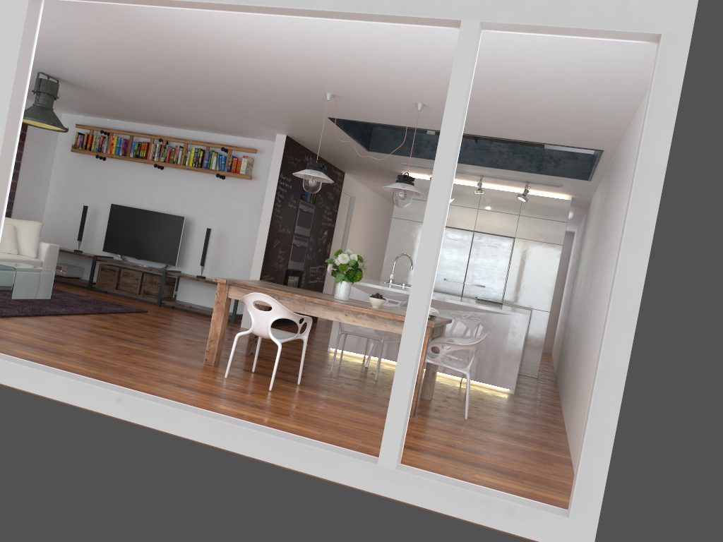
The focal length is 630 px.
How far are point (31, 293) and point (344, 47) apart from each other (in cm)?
474

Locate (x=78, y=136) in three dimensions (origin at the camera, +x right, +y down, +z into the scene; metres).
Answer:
(-4.18, -1.99, 9.25)

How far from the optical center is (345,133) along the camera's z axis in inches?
280

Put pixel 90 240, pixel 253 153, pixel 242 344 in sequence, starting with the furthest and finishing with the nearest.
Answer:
pixel 90 240
pixel 253 153
pixel 242 344

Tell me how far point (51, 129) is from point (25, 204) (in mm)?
2428

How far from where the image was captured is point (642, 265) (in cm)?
272

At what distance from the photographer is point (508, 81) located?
14.3ft

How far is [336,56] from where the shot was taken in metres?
4.51

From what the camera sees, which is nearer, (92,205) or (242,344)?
(242,344)

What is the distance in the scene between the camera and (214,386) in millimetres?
4548

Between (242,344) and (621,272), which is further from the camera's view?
(242,344)

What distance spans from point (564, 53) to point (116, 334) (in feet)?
14.8

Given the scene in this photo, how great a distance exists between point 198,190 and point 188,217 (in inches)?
16.3

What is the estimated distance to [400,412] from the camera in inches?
113

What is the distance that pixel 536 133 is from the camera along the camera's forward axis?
18.3 feet

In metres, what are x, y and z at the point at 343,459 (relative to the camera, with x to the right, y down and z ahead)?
(-0.09, 0.92, 3.05)

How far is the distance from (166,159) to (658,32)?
24.2ft

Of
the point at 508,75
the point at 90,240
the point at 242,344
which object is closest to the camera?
the point at 508,75

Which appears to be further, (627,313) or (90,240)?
(90,240)

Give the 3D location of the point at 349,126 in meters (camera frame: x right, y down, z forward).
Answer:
(-0.13, -1.63, 7.09)

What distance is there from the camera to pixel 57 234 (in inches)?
374

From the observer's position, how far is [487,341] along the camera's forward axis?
22.2 ft

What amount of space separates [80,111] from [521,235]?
658 cm
